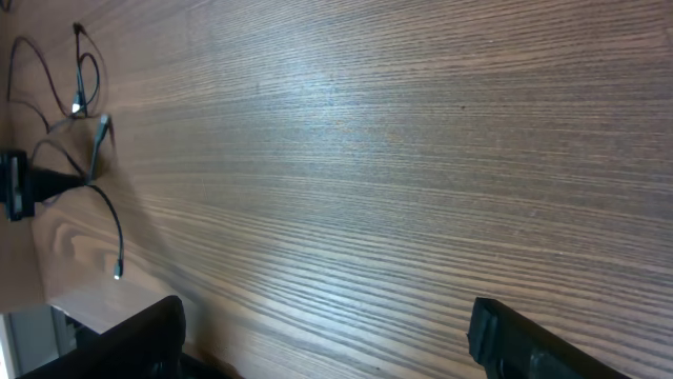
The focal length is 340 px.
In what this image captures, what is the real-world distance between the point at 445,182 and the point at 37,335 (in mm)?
2475

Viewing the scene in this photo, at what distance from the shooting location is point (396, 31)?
0.26 m

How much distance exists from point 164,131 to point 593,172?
1.460 ft

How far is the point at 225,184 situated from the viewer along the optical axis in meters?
0.39

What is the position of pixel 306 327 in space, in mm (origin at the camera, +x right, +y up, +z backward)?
(-28, -146, -357)

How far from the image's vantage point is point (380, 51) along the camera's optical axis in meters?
0.27

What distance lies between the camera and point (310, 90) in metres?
0.31

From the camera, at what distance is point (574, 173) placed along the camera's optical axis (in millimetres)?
214

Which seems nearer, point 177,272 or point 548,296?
point 548,296

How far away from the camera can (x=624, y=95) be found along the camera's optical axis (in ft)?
0.64

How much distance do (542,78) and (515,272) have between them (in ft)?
0.43

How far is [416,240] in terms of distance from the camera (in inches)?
10.92

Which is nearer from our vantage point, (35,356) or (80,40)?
(80,40)

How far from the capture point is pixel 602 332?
0.22m

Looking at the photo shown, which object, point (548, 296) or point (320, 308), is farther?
point (320, 308)

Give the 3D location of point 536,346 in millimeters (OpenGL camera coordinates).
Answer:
(41, -32, -68)

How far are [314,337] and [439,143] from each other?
234mm

